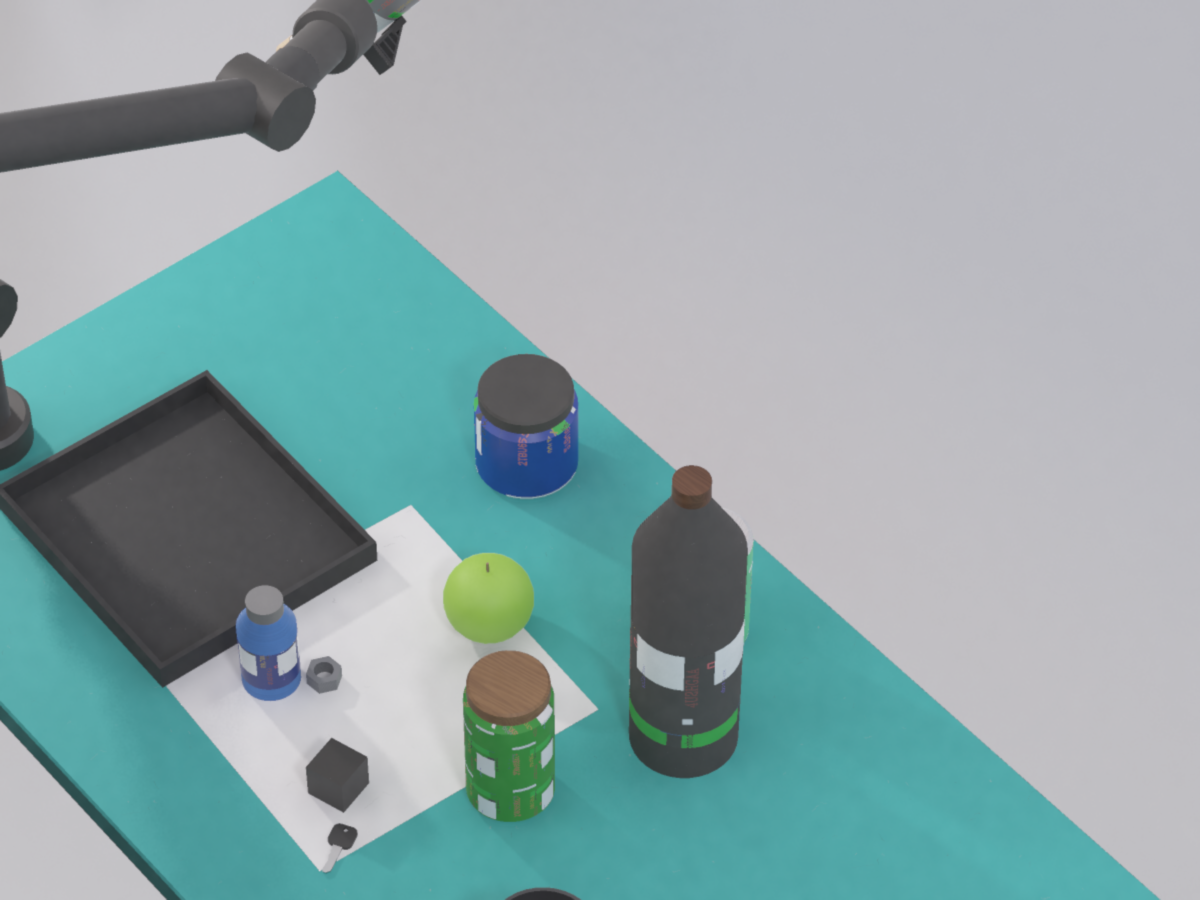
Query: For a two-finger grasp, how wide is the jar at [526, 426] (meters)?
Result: 0.09
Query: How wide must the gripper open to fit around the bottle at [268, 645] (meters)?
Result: 0.05
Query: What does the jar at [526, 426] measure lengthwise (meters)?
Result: 0.12
